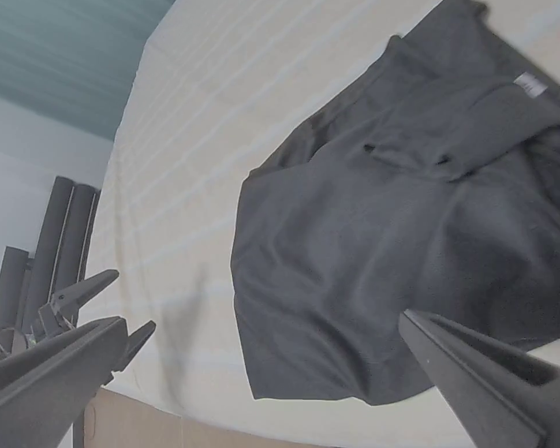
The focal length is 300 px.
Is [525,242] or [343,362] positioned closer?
[525,242]

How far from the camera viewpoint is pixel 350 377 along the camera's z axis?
0.189 metres

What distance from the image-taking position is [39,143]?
1842 millimetres

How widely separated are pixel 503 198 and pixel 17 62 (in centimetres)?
246.6

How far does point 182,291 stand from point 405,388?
0.947ft

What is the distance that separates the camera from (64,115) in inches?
74.34

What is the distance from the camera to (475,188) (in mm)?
157

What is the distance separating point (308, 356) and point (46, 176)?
2.492 meters

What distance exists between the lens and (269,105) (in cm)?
33.6

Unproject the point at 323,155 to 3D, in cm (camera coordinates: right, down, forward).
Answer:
(3.7, -5.6, 24.2)

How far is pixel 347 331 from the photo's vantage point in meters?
0.195

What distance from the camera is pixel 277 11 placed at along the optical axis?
37.6cm

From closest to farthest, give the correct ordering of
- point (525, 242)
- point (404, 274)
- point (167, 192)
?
point (525, 242) < point (404, 274) < point (167, 192)

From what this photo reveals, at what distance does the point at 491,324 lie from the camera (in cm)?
13.7

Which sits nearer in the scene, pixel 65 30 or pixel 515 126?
pixel 515 126

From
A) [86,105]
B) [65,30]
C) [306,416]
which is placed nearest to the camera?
[306,416]

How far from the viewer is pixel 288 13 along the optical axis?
354 mm

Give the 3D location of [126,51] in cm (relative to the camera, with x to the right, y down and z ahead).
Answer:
(-94.6, -104.2, 150.4)

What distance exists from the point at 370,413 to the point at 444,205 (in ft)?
0.462

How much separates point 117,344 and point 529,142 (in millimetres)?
209

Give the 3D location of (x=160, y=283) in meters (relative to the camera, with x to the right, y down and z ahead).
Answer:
(-0.175, 0.092, 0.427)

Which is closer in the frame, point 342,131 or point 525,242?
point 525,242

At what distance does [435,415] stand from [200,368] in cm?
24.0
